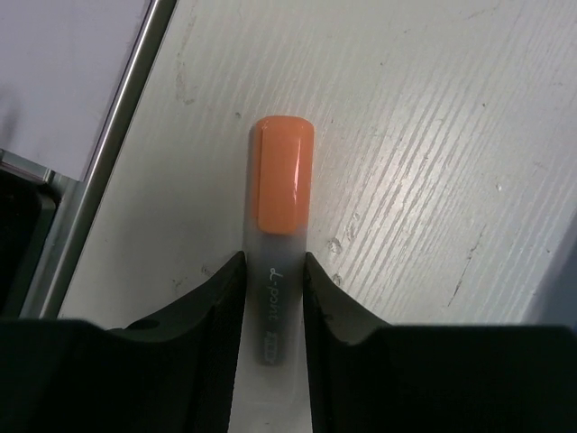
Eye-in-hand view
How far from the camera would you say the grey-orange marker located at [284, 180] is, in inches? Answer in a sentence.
The grey-orange marker located at [284, 180] sits 5.1 inches from the camera.
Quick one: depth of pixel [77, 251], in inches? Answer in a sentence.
As far as I can tell, pixel [77, 251] is 6.1 inches from the camera.
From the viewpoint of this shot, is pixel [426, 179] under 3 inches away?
No
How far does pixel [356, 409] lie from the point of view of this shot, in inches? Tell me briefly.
The depth of pixel [356, 409] is 2.1 inches.
